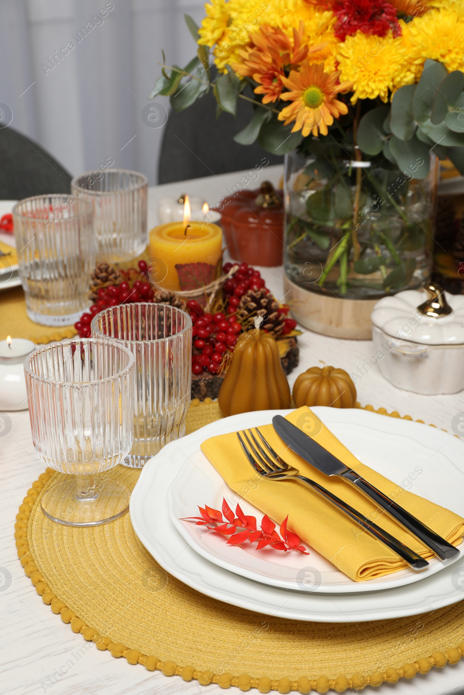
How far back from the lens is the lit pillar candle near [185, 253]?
Around 111.5 centimetres.

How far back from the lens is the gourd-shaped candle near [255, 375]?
Around 96.2 centimetres.

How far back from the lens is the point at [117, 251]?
Around 126.6 centimetres.

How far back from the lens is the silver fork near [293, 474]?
Around 86.0 centimetres.

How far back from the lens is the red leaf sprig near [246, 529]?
Around 80.8 centimetres.

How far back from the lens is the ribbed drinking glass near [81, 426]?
Around 81.7 centimetres.

